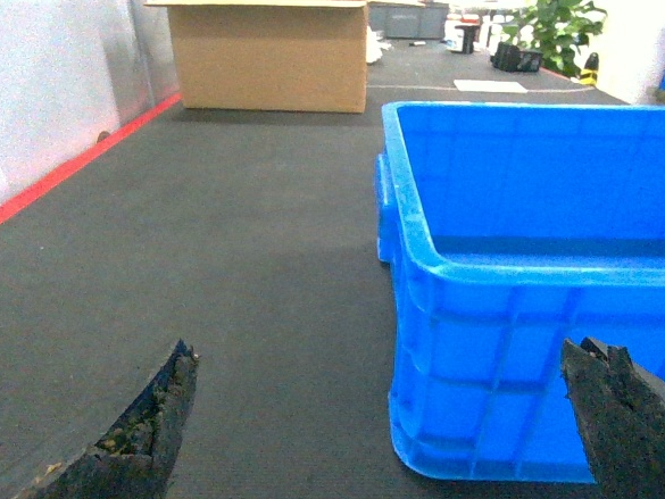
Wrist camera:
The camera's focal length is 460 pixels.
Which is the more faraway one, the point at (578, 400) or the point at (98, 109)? point at (98, 109)
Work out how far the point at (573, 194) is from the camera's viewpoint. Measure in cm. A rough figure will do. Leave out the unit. 53
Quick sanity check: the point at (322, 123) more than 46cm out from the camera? Yep
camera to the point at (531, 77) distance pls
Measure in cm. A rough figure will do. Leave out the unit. 167
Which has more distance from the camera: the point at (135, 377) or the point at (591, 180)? point at (591, 180)
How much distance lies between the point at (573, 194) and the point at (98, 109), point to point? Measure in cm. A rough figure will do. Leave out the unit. 94
